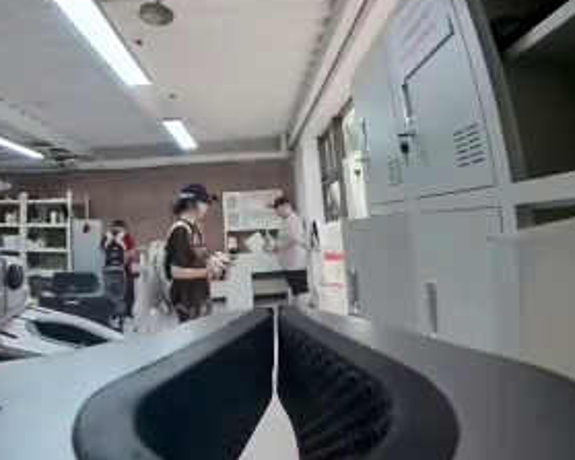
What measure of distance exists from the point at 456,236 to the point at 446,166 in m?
0.129

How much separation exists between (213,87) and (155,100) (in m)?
0.779

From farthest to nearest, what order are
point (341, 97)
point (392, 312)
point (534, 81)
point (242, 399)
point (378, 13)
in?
point (341, 97), point (378, 13), point (392, 312), point (534, 81), point (242, 399)

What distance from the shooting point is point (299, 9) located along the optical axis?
74.41 inches

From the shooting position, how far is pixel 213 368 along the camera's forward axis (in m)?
0.088

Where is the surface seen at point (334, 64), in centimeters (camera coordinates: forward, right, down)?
(247.4, 43.1, -143.9)

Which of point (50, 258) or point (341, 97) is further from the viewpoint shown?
point (50, 258)

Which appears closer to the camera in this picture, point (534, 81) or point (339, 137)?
point (534, 81)

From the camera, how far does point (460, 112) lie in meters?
0.459

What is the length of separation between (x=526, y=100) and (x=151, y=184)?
441.8 centimetres

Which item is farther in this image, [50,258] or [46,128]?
[50,258]

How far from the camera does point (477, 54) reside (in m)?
0.383

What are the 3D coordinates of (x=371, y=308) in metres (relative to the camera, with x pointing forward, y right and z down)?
(0.853, 0.227, 0.217)

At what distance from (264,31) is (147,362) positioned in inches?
103.15

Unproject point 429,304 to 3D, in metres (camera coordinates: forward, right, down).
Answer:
(0.651, 0.300, 0.167)

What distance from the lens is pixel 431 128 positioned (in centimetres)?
55.6

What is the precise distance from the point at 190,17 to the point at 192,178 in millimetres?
2548

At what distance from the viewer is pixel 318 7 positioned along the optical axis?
6.129ft

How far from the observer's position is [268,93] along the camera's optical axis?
132.32 inches

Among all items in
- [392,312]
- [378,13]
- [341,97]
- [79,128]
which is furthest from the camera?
[79,128]

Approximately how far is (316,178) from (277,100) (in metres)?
1.102

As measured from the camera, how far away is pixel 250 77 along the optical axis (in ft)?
9.565

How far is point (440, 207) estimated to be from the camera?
575mm
